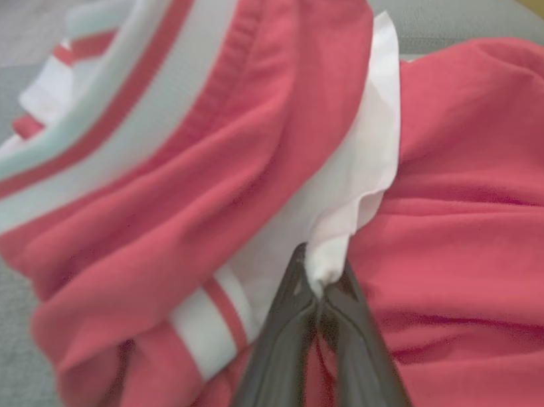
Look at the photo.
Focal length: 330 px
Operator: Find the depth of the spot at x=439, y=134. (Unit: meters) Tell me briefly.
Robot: Roughly 0.103 m from the viewpoint.
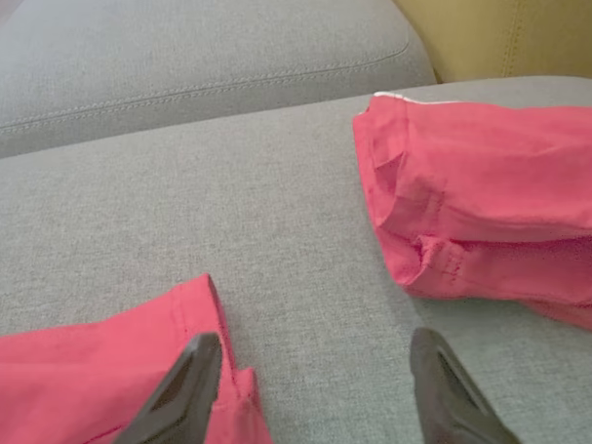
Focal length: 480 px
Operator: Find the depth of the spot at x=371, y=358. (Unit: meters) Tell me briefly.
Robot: Roughly 0.179 m from the viewpoint.
